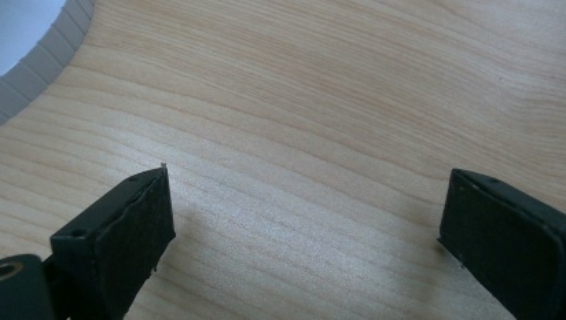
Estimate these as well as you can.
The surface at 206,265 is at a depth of 0.097m.
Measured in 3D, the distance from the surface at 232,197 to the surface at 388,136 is 0.065m.
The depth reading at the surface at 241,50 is 0.136m.
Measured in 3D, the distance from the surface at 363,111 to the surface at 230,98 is 0.056m.
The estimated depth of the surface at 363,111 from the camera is 0.123m.
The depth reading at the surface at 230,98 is 0.125m.
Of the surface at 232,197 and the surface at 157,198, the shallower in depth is the surface at 157,198.
